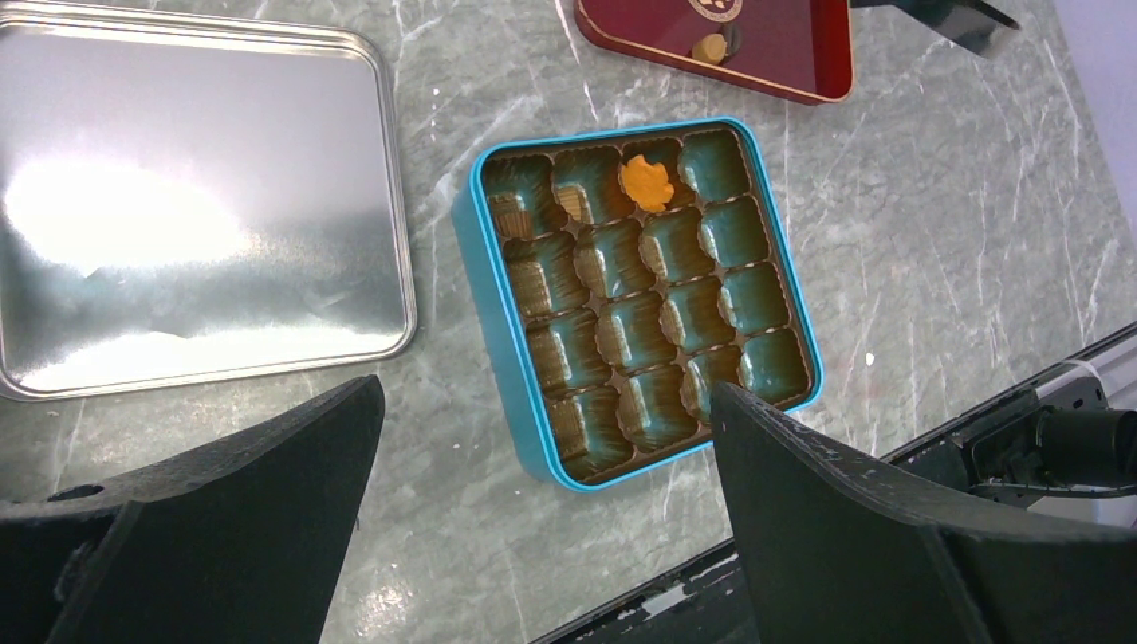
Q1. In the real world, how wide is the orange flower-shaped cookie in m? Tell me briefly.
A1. The width of the orange flower-shaped cookie is 0.033 meters.

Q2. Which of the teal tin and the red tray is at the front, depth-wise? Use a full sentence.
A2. When the teal tin and the red tray are compared by distance to the camera, the closer is the teal tin.

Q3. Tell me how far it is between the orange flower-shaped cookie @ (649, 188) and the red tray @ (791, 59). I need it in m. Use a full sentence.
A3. From the orange flower-shaped cookie @ (649, 188) to the red tray @ (791, 59) it is 0.211 meters.

